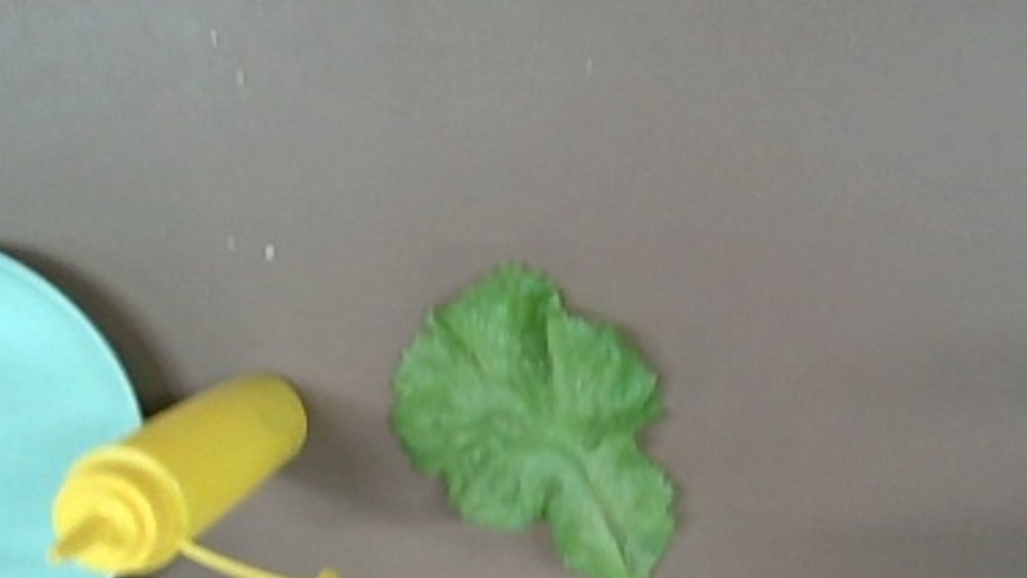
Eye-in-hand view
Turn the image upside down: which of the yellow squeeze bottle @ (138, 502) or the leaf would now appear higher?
The yellow squeeze bottle.
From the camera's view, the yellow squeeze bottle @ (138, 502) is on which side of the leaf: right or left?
Left.
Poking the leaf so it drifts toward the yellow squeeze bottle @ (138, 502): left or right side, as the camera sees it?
Right.
